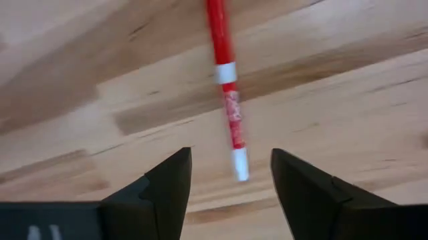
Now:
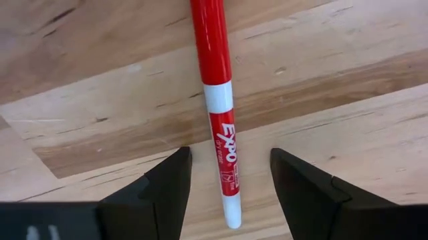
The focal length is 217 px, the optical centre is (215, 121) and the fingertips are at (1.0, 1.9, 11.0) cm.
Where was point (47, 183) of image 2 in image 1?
[116, 139]
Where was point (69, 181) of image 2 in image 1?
[130, 138]
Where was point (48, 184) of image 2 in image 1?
[116, 140]
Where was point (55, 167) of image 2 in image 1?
[122, 128]
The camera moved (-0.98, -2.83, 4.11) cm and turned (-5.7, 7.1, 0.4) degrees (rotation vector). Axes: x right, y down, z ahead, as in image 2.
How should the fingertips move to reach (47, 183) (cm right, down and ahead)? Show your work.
Same point in image 1: (116, 139)
Lens distortion: small
With the camera's turn undone = (116, 139) rotated by (5.7, -7.1, -0.4) degrees = (82, 119)
Parallax in y = 119 − 183 = -64 px
Pixels from centre = 119 − 121 = -2 px
Depth = (focal length × move down − pixels from centre × move ahead) / parallax = (217 × (-2.83) − (-2) × 4.11) / (-64) = (-614.11 − (-8.22)) / (-64) = -605.89 / (-64) = 9.5 cm
Right of the camera = (x − centre x) × depth / focal length = (47 − 215) × 9.5 / 217 = -7.4 cm
Down from the camera = (y − centre y) × depth / focal length = (183 − 121) × 9.5 / 217 = 2.7 cm
From the fingertips = (right, down, depth) − fingertips = (-7.4, 2.7, 9.5) − (1.0, 1.9, 11.0) = (-8.4, 0.8, -1.5) cm
Is that point where the fingertips would close? no
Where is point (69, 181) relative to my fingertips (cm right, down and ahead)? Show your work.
Same point in image 1: (130, 138)
Lens distortion: small
With the camera's turn undone = (130, 138) rotated by (5.7, -7.1, -0.4) degrees = (98, 117)
Parallax in y = 117 − 181 = -64 px
Pixels from centre = 117 − 121 = -4 px
Depth = (focal length × move down − pixels from centre × move ahead) / parallax = (217 × (-2.83) − (-4) × 4.11) / (-64) = (-614.11 − (-16.44)) / (-64) = -597.67 / (-64) = 9.3 cm
Right of the camera = (x − centre x) × depth / focal length = (69 − 215) × 9.3 / 217 = -6.3 cm
Down from the camera = (y − centre y) × depth / focal length = (181 − 121) × 9.3 / 217 = 2.6 cm
From the fingertips = (right, down, depth) − fingertips = (-6.3, 2.6, 9.3) − (1.0, 1.9, 11.0) = (-7.3, 0.7, -1.7) cm
Is that point where the fingertips would close? no
